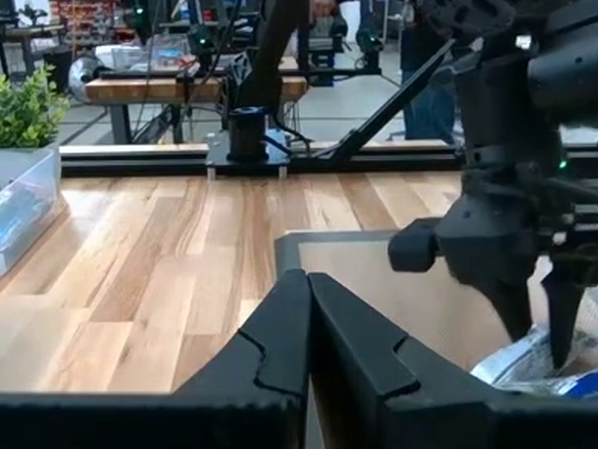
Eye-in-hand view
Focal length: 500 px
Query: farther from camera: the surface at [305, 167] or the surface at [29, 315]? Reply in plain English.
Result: Between the surface at [305, 167] and the surface at [29, 315], the one lying at greater depth is the surface at [305, 167].
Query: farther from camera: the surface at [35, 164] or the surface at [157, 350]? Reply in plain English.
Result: Between the surface at [35, 164] and the surface at [157, 350], the one lying at greater depth is the surface at [35, 164].
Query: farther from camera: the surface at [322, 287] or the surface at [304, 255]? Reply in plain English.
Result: Between the surface at [322, 287] and the surface at [304, 255], the one lying at greater depth is the surface at [304, 255].
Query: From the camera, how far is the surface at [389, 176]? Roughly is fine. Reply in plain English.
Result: The depth of the surface at [389, 176] is 758 mm.
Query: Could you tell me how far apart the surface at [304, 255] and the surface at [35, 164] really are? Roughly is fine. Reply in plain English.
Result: The direct distance between the surface at [304, 255] and the surface at [35, 164] works out to 330 mm.
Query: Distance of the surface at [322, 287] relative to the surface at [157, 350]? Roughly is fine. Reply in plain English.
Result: Measured in 3D, the distance from the surface at [157, 350] to the surface at [322, 287] is 324 mm.
